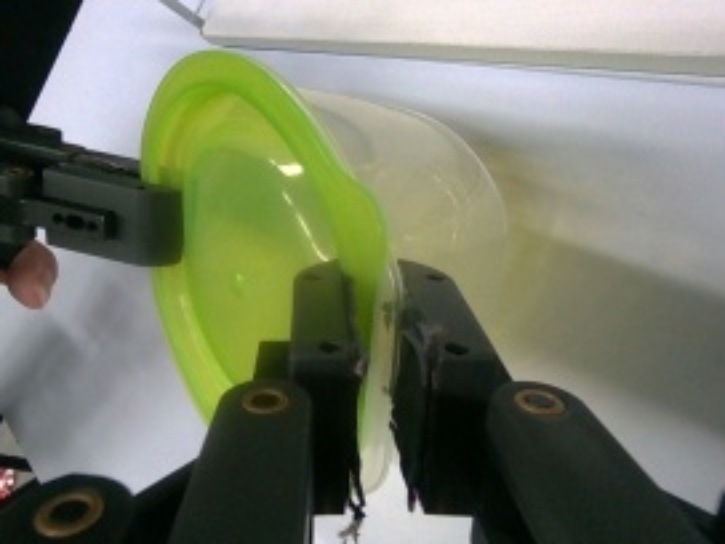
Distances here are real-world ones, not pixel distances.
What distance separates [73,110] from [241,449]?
1.334ft

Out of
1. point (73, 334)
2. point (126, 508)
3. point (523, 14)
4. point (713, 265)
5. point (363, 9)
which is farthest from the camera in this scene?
point (73, 334)

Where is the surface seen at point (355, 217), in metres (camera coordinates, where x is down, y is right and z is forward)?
(-0.009, -0.001, 0.099)

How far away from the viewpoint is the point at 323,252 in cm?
13.0

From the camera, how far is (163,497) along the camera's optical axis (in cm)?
6.1

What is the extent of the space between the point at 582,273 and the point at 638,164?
0.032 meters

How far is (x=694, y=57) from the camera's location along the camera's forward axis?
14.7 cm

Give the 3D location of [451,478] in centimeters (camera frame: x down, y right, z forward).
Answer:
(2.8, 1.2, 7.8)

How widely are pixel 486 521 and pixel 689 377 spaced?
8.8cm

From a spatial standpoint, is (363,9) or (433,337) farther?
(363,9)

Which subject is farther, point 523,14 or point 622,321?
point 523,14

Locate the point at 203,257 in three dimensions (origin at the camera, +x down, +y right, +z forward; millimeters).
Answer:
(-4, -47, 169)

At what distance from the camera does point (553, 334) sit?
159mm

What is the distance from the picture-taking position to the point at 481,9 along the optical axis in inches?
7.39

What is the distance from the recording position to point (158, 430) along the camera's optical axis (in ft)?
0.796

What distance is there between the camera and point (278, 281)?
150 mm

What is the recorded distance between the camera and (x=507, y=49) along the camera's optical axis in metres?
0.179

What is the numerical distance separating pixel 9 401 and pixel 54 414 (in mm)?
60

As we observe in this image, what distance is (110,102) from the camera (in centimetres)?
36.2

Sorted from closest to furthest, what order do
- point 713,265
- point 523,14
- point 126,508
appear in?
point 126,508, point 713,265, point 523,14

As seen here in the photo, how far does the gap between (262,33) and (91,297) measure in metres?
0.167

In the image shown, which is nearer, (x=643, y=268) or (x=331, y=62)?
(x=643, y=268)

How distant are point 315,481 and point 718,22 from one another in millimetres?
142
